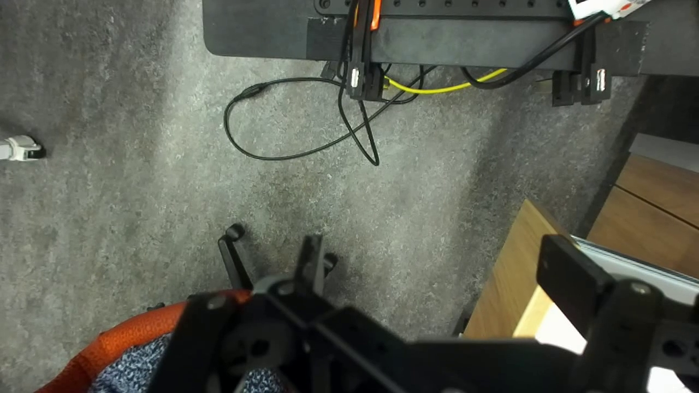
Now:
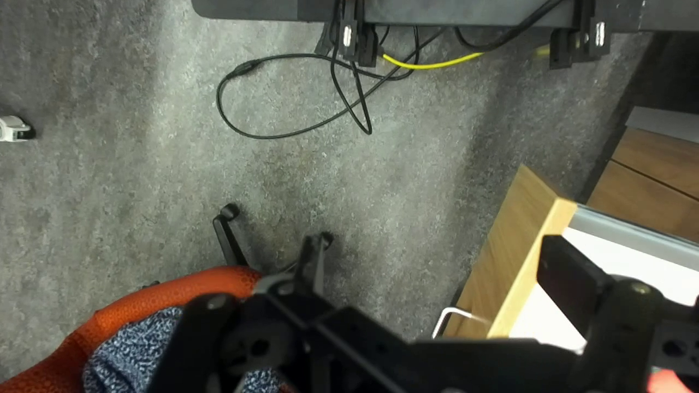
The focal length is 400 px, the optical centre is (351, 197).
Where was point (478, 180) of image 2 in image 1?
[482, 203]
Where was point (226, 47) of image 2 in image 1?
[234, 71]
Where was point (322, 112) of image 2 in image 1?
[327, 135]
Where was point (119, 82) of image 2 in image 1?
[129, 104]
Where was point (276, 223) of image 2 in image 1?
[280, 244]
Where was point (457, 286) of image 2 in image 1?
[461, 310]
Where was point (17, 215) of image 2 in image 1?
[24, 233]
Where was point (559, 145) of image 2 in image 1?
[563, 169]
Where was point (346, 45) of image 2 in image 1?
[353, 85]
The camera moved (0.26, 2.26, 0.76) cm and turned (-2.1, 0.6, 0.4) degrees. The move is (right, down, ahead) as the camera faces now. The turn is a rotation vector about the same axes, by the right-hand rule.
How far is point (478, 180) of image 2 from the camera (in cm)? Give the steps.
Same point in image 1: (482, 203)
Lens distortion: small
Corrected for the turn = (482, 203) rotated by (2.1, -0.6, -0.4) degrees = (477, 187)
Disparity in y = 187 − 180 = 7 px, too small to triangulate
Depth ≈ 119.6 cm
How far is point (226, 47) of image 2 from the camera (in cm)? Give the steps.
Same point in image 1: (234, 71)
Lens distortion: small
Corrected for the turn = (234, 71) rotated by (2.1, -0.6, -0.4) degrees = (227, 55)
Disparity in y = 55 − 47 = 8 px, too small to triangulate
Depth ≈ 127.8 cm
